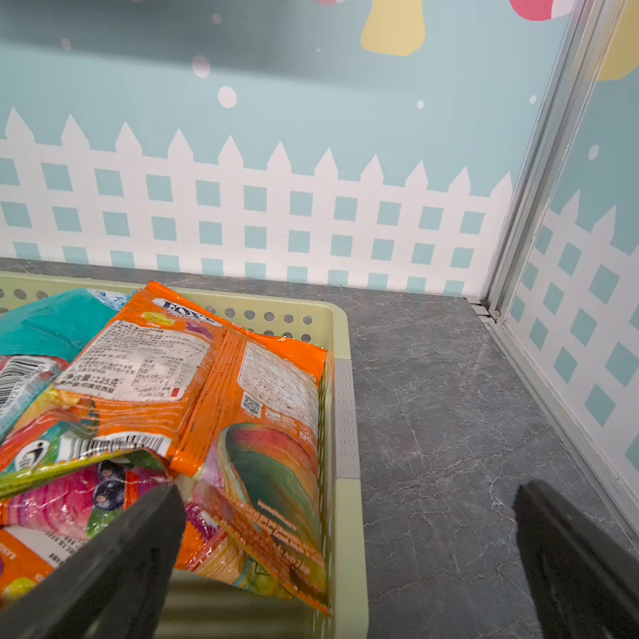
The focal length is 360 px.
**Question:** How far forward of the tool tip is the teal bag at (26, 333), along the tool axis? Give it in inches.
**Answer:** 3.8 inches

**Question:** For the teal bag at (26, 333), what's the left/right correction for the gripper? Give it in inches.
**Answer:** left 6.6 inches

